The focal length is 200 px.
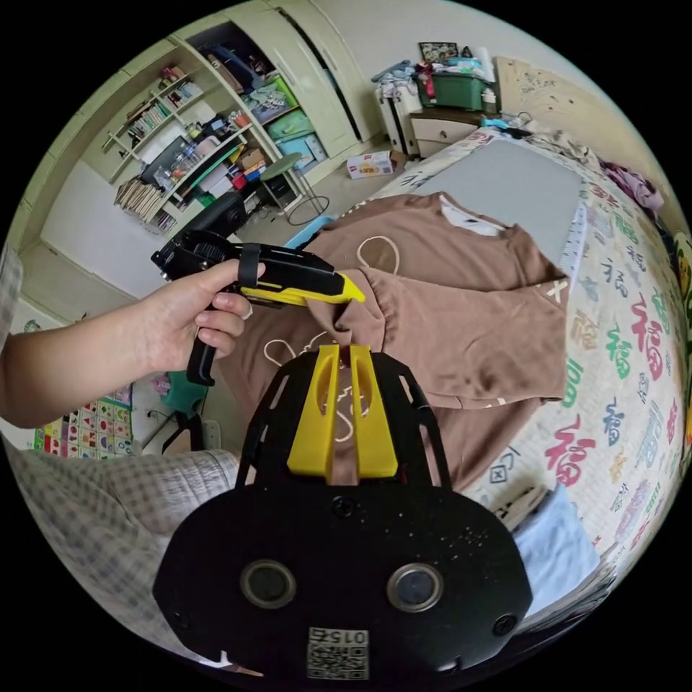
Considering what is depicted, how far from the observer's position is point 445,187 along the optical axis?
378mm

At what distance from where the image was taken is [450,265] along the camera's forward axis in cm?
32.0

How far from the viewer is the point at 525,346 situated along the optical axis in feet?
0.777

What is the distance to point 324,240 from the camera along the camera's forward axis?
45.4 centimetres

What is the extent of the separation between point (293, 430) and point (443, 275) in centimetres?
35.5

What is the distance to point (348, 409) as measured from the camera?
306mm

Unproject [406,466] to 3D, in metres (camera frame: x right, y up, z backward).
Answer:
(0.020, -0.037, -0.059)

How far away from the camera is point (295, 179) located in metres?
1.336

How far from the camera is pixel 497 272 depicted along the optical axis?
0.275 meters

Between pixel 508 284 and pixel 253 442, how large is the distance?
390 millimetres

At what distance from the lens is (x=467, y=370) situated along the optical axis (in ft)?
0.828

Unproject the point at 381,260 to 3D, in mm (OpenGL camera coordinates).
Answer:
(69, 184, -380)

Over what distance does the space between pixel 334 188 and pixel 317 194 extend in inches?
6.16

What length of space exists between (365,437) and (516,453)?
0.315 meters

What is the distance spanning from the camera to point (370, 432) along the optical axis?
70mm

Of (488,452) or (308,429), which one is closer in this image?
(308,429)

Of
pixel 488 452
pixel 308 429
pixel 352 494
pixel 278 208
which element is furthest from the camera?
pixel 278 208

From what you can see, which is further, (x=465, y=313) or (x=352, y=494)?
(x=465, y=313)

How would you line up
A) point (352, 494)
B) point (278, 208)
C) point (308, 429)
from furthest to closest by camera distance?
point (278, 208)
point (308, 429)
point (352, 494)

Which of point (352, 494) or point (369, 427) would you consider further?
point (369, 427)

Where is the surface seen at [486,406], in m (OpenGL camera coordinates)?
(0.193, -0.076, -0.237)

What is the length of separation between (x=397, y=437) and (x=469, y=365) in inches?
9.52

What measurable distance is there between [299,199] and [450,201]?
1.654 m
